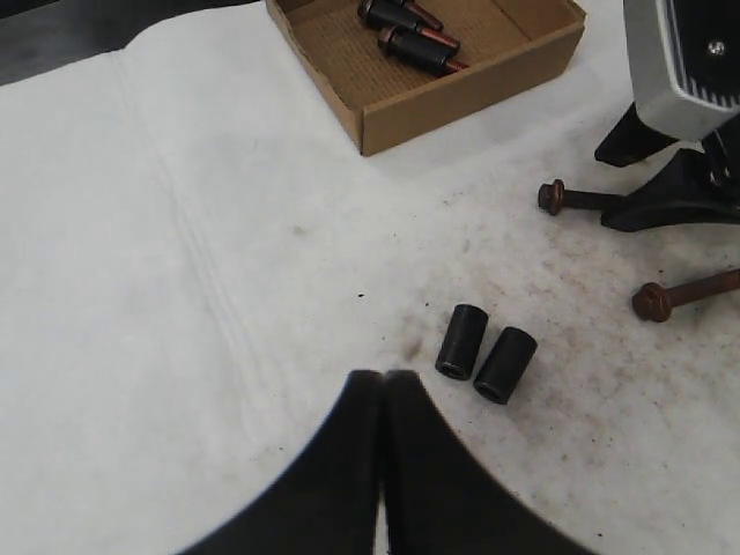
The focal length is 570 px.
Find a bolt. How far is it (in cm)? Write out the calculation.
Location: (553, 197)
Edges: (538, 192), (604, 210)
Span in the image = √((604 - 538)² + (210 - 192)²) = 68 px
Physical span ≈ 3.7 cm
Distance from the camera = focal length × physical span / span in the image = 570 × 3.7 / 68 = 31.0 cm
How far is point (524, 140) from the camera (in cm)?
35.5
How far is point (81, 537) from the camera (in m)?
0.248
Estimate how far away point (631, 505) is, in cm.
25.3
